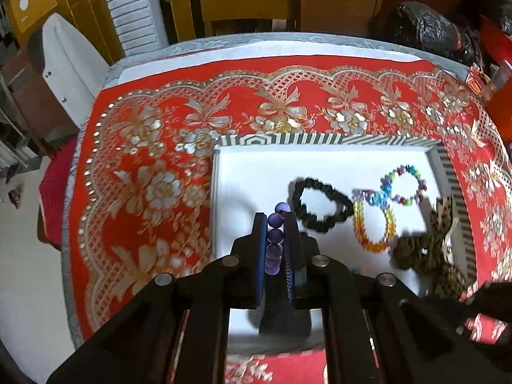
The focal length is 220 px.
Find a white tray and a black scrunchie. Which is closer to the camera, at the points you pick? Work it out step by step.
White tray: pixel (257, 170), depth ~ 25.6 cm
Black scrunchie: pixel (310, 221), depth ~ 22.6 cm
Comparison: 22.6 < 25.6
Closer: black scrunchie
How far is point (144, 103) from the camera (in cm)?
29.8
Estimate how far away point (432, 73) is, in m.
0.405
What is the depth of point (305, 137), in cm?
24.9
